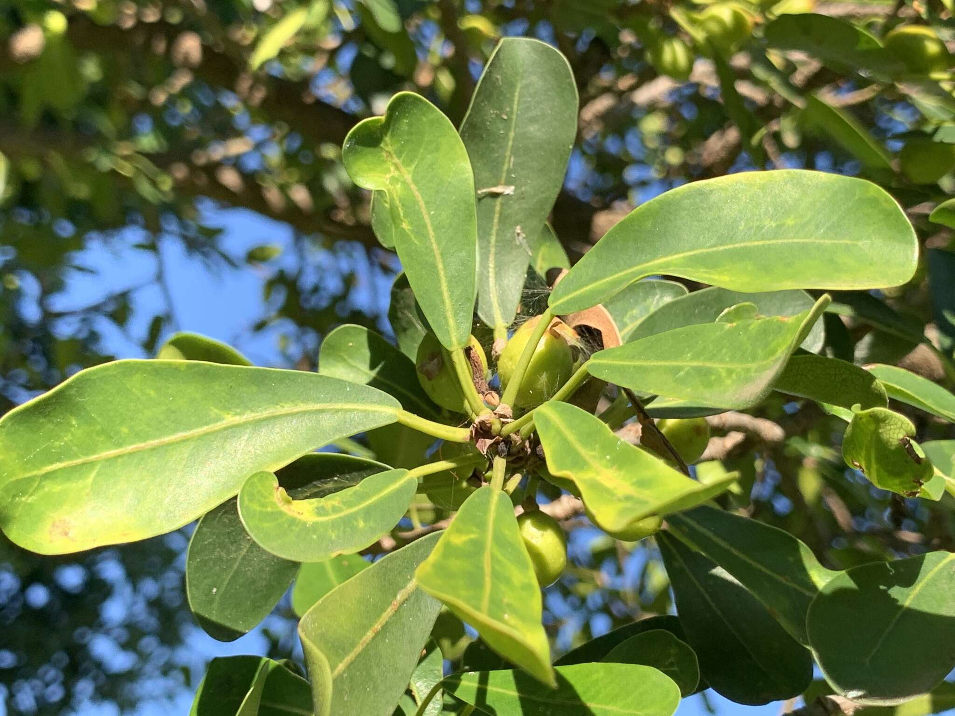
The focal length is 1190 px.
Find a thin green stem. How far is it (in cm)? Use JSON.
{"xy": [525, 358], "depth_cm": 26.6}
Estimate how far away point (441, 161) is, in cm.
27.2
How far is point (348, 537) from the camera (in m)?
0.23
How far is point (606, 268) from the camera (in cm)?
26.1
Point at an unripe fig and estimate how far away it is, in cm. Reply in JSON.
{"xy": [540, 366], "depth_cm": 27.3}
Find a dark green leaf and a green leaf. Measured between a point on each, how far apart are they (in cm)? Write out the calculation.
Dark green leaf: pixel (733, 632), depth ≈ 28.1 cm
Green leaf: pixel (753, 239), depth ≈ 24.5 cm
Offset across the image ≈ 9.0 cm
Depth offset = 28.1 - 24.5 = 3.6 cm
Distance = √(offset across the image² + depth offset²) = √(9.0² + 3.6²) = 9.7 cm
